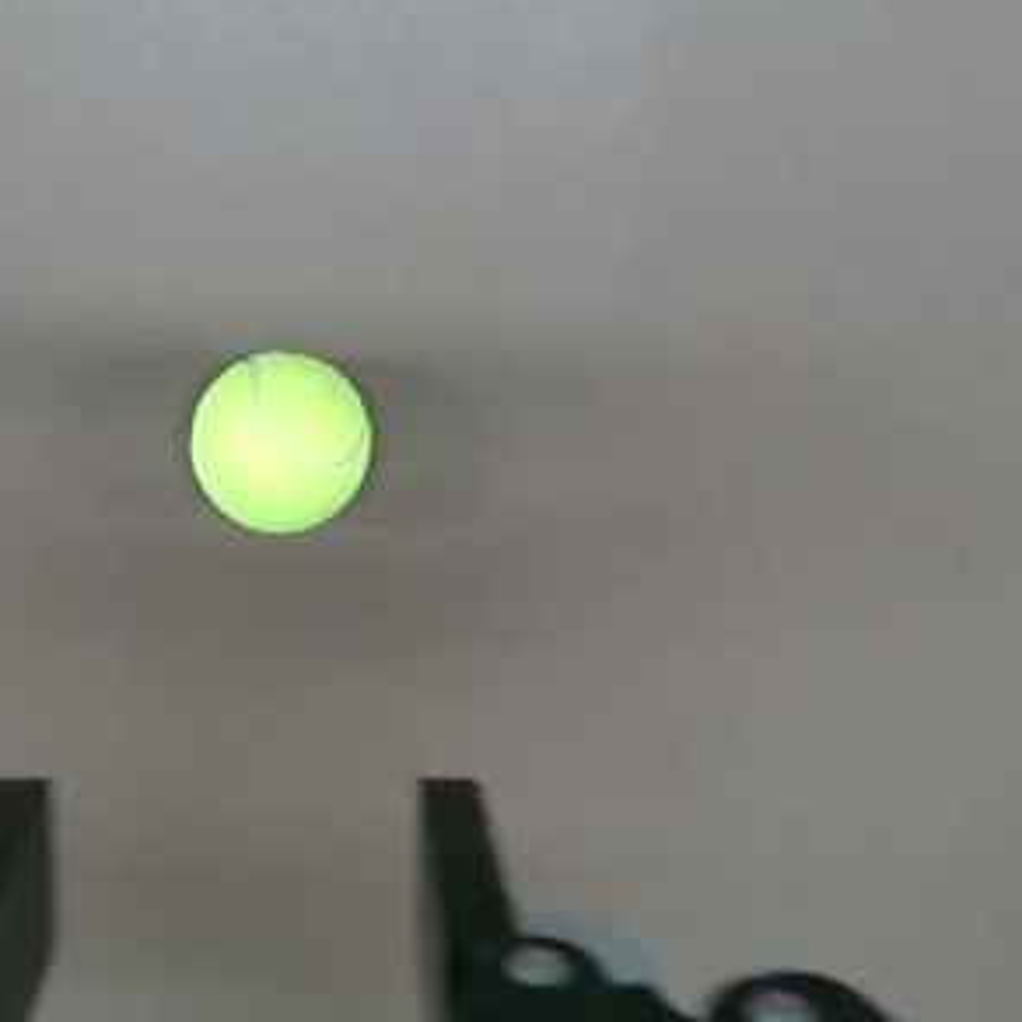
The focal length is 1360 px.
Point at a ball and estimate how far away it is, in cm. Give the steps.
Position in the image: (285, 446)
Edge pixels: (190, 442), (372, 442)
Apparent span = 372 - 190 = 182 px
True span ≈ 6.0 cm
Distance = focal length × true span / apparent span = 1360 × 6.0 / 182 = 44.8 cm
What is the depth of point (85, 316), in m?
0.52
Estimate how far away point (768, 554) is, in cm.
53.8
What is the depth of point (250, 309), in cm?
51.9
